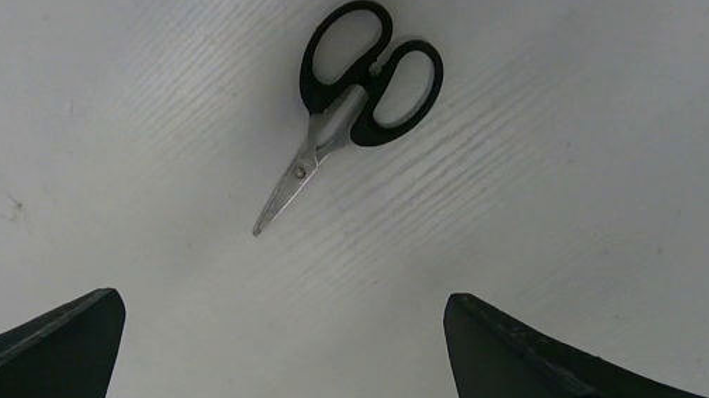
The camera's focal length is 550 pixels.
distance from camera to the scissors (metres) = 0.244
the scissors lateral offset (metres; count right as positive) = +0.031
